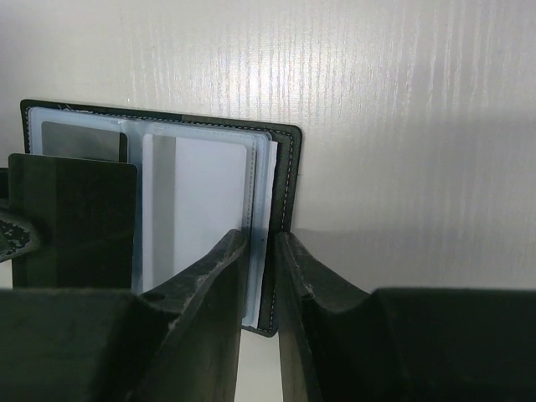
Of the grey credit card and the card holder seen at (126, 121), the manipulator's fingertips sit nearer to the card holder.
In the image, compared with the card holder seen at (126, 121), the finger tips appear lower.
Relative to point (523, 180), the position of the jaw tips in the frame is lower.
